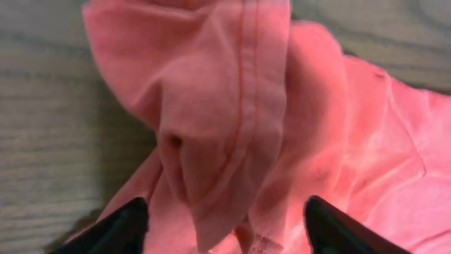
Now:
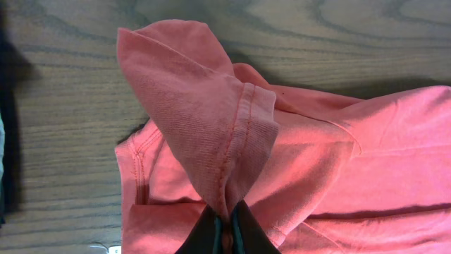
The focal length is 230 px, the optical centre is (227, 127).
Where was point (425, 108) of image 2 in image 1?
out of view
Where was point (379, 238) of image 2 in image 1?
out of view
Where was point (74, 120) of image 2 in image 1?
out of view
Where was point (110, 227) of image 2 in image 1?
out of view
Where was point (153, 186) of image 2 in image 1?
out of view
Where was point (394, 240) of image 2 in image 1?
out of view
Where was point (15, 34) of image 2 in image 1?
out of view
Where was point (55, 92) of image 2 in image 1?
out of view
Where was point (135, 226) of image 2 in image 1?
out of view
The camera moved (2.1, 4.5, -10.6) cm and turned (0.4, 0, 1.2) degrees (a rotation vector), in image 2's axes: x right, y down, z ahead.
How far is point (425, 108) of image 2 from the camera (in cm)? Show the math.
Same point in image 1: out of view, so can't triangulate
Depth ≈ 25.3 cm
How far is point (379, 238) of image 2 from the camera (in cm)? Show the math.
Same point in image 1: out of view, so can't triangulate
Depth ≈ 25.0 cm
